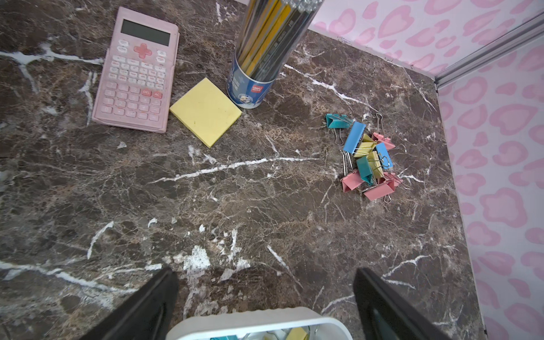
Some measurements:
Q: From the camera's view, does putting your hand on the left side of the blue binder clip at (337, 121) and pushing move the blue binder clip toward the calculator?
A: no
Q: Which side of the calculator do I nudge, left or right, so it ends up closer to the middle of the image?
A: left
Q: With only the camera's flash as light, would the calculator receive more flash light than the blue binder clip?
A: yes
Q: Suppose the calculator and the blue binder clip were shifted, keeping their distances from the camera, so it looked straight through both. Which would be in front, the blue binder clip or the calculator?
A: the calculator
